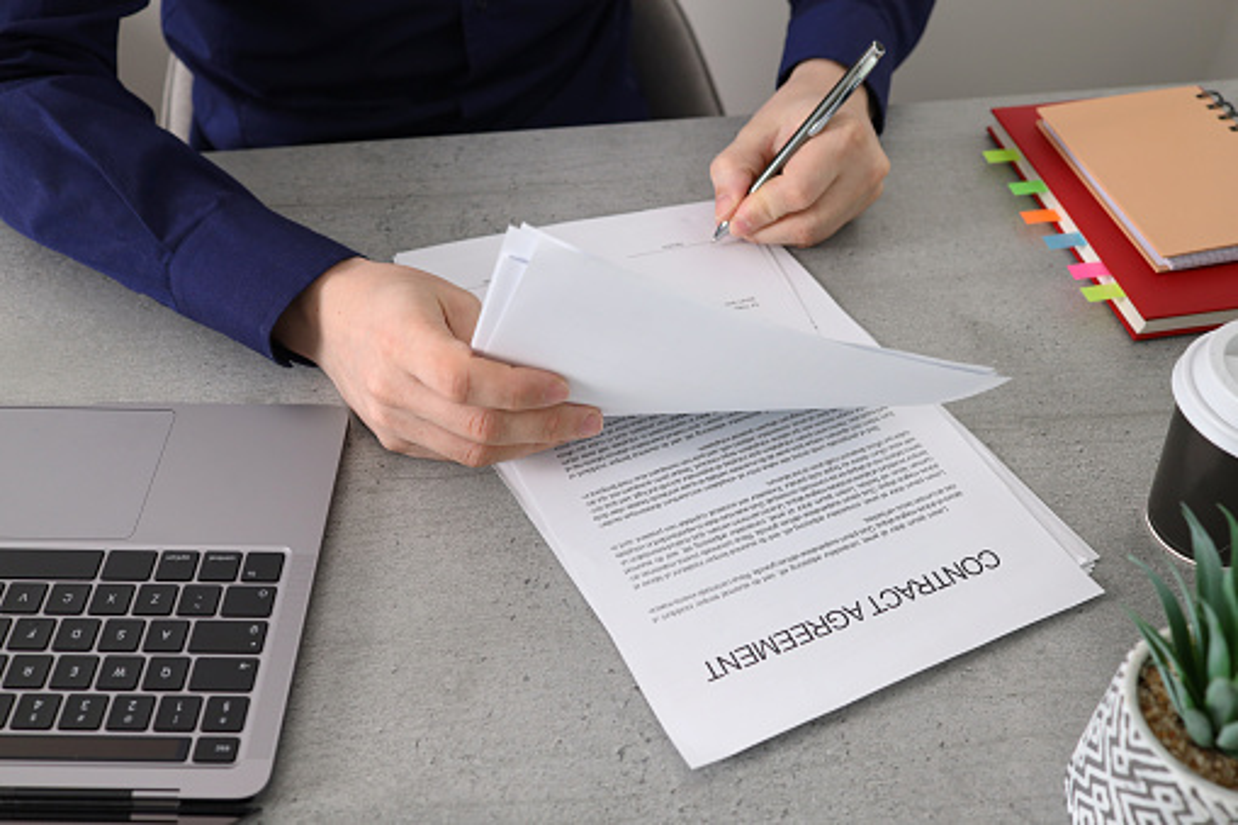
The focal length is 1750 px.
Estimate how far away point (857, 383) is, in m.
0.78
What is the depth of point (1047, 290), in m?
0.89
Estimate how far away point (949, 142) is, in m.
1.00
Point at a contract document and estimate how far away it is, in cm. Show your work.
Location: (777, 512)
Endpoints: (402, 254), (971, 648)
Size in pixels = sqrt((971 - 402)^2 + (648 - 254)^2) = 692 px
Physical size: about 30.1 cm
Distance = focal length * physical size / size in pixels = 1750 * 30.1 / 692 = 76.1 cm
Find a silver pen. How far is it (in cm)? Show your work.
Location: (816, 122)
Endpoints: (713, 237), (881, 45)
Size in pixels = sqrt((881 - 713)^2 + (237 - 45)^2) = 255 px
Physical size: about 13.1 cm
Distance = focal length * physical size / size in pixels = 1750 * 13.1 / 255 = 89.9 cm
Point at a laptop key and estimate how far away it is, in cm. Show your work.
Location: (229, 636)
Endpoints: (190, 638), (266, 633)
Size in pixels = sqrt((266 - 190)^2 + (638 - 633)^2) = 76 px
Physical size: about 3.1 cm
Distance = focal length * physical size / size in pixels = 1750 * 3.1 / 76 = 71.4 cm
